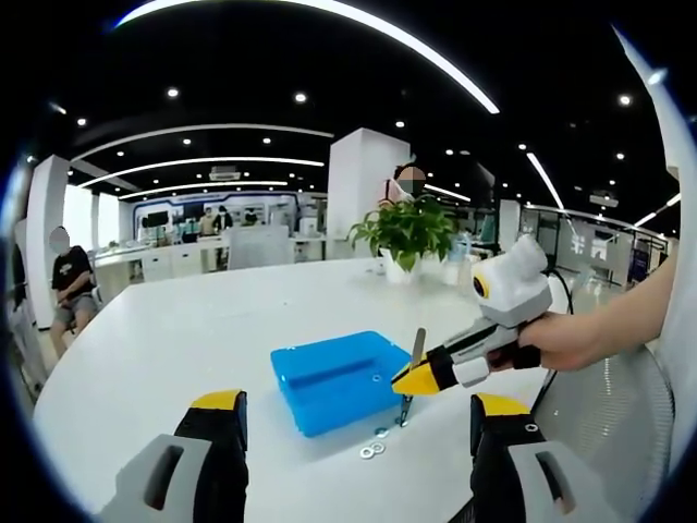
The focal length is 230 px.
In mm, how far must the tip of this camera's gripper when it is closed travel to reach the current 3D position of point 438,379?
109

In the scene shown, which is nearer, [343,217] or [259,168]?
[343,217]

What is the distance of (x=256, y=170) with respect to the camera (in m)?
4.294

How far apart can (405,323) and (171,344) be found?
525 mm

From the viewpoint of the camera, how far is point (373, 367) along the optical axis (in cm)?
34.9

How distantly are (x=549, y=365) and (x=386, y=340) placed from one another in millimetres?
234

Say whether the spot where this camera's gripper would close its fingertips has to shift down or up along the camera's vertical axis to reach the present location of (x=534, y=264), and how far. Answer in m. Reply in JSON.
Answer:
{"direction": "up", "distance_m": 0.077}

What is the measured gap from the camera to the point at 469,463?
6.51 inches

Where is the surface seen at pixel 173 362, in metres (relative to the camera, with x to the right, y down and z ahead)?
(-0.330, 0.138, 0.288)

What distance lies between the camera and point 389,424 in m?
0.235

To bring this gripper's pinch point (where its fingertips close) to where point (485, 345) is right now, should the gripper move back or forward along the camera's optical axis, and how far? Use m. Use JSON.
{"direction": "forward", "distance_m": 0.067}

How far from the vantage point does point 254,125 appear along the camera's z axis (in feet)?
8.565

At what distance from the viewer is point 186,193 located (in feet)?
12.341

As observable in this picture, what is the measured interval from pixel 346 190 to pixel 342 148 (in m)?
0.781

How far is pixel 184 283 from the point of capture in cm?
74.0

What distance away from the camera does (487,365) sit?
172 mm

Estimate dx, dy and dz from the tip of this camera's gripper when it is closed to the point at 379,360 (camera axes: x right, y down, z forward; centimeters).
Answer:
(2.7, 6.3, 23.6)

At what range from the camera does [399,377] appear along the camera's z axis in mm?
227

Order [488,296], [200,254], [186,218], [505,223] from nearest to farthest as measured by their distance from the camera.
[488,296], [200,254], [186,218], [505,223]

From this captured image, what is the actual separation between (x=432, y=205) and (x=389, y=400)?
2.304ft

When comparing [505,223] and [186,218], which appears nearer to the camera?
[186,218]

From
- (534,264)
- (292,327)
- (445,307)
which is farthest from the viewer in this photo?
(445,307)

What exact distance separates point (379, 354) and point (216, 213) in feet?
17.004

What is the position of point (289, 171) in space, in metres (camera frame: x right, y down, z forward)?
(-1.605, -2.533, 4.550)

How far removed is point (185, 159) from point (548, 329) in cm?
519.1

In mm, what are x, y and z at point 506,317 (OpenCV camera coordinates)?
(132, 30, 175)

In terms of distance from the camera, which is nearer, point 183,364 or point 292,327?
point 183,364
